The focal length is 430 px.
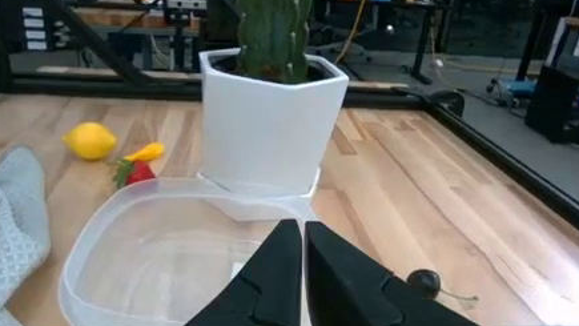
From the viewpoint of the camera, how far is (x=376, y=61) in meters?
4.971

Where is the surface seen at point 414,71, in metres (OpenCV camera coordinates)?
(1.318, -0.972, 4.651)

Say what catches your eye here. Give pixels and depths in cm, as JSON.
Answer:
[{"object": "tupperware", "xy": [168, 261], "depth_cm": 34.4}]

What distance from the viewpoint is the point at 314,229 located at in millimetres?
100

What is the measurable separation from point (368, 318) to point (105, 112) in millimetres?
655

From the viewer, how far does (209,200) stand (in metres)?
0.384

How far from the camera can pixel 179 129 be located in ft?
2.005

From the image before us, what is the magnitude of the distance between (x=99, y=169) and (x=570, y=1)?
168.02 inches

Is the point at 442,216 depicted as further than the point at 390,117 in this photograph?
No

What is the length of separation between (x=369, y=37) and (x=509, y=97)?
161.4 centimetres

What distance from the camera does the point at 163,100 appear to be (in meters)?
0.721

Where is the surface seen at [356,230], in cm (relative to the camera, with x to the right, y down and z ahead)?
(6.3, 6.5, 41.5)

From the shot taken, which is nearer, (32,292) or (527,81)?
(32,292)

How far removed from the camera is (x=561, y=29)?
375.6 cm

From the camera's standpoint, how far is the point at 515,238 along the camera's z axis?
43.8 centimetres

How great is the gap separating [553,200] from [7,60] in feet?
2.610

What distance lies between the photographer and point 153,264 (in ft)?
1.111

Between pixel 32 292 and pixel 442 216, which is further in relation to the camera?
pixel 442 216
